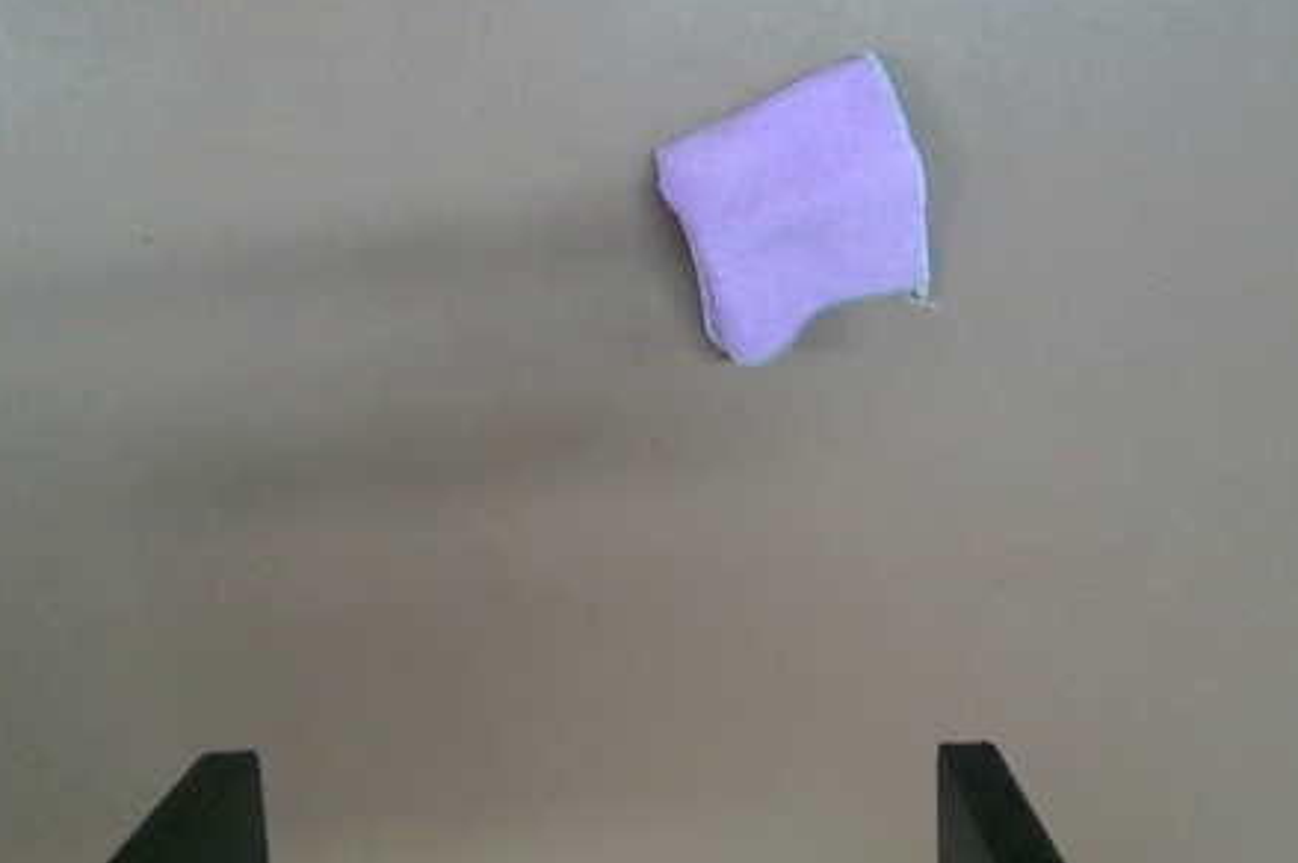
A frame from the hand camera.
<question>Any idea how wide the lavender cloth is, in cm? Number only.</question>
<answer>11.5</answer>
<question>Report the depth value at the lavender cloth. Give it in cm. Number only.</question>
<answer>53.9</answer>
